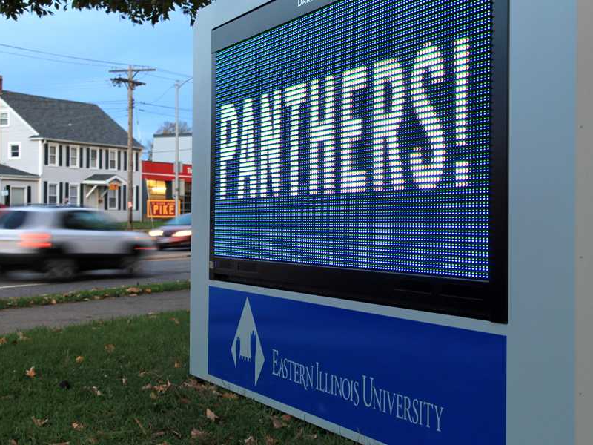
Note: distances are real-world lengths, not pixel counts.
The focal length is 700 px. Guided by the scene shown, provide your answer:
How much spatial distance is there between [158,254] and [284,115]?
20.2 metres

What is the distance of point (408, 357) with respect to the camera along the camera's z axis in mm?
3762

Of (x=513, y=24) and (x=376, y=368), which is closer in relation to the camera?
(x=513, y=24)

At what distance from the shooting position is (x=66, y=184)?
5525 centimetres

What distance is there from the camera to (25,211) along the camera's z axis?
15108mm

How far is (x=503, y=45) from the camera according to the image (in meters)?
3.24

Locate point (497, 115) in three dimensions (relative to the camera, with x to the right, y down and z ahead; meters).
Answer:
(0.94, -0.50, 3.26)

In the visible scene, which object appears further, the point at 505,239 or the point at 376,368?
the point at 376,368

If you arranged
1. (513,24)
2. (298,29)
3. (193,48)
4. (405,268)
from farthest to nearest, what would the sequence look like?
(193,48) > (298,29) > (405,268) > (513,24)

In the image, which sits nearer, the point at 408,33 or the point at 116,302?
the point at 408,33

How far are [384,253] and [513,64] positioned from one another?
1278 millimetres

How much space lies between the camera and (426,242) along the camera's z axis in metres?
3.68

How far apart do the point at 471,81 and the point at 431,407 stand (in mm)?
1653

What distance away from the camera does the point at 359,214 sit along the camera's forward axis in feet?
13.7

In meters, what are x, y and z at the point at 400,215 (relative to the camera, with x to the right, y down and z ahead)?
(0.57, -0.04, 3.86)

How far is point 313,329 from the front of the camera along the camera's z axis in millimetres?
4487

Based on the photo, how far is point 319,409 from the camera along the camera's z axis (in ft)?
14.5

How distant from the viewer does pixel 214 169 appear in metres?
5.74

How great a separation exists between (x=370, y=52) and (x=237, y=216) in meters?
1.83

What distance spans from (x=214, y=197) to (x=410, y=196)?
233 centimetres

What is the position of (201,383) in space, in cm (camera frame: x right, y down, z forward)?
(-78, 134, 578)

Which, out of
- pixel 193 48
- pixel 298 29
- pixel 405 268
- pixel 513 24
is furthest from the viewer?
pixel 193 48

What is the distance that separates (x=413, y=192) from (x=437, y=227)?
0.88ft
